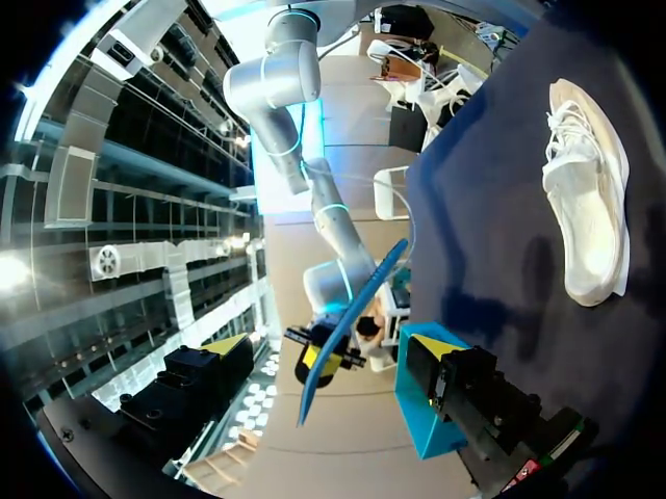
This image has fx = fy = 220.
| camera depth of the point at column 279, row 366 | 2.41 m |
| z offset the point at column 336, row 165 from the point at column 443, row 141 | 1.54 m |
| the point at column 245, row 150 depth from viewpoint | 6.53 m |
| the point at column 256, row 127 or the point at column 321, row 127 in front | the point at column 256, row 127 |
